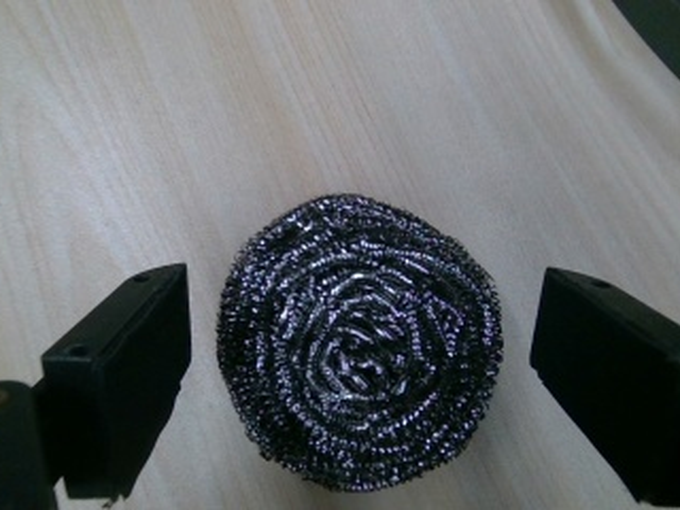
How far away does the spot at pixel <45, 113> sit from the point where this was shot? Answer in a sentence.
Answer: The camera is 12.9 centimetres from the spot at pixel <45, 113>.
Quick one: depth of the spot at pixel <676, 406>? Answer in a sentence.
Answer: It's roughly 6.5 centimetres from the lens.
Is the spot at pixel <179, 45> out past 29 centimetres from the camera? (yes/no)
Answer: no
Let me know the depth of the spot at pixel <245, 134>. Answer in a sentence.
Answer: The depth is 13.0 centimetres.
Which lies at the greater depth: the spot at pixel <341, 330> or the spot at pixel <521, 30>? Answer in a sentence.
Answer: The spot at pixel <521, 30>, it's more distant.
